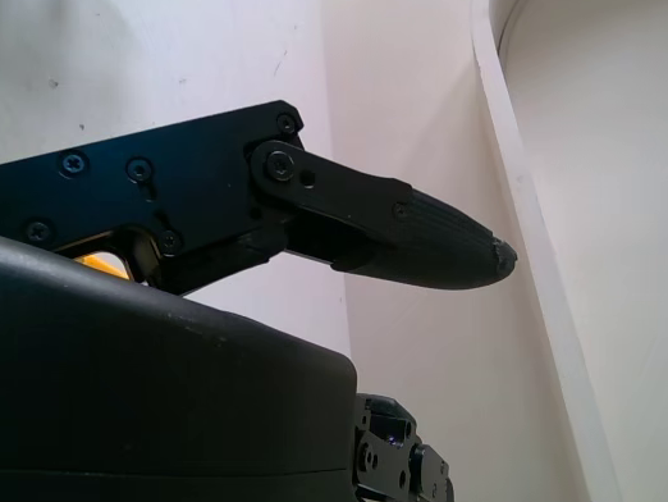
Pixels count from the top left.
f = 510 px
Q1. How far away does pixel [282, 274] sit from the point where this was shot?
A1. 52.1 centimeters.

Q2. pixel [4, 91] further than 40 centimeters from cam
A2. No.

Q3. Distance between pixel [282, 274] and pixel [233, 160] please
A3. 43.8 centimeters.

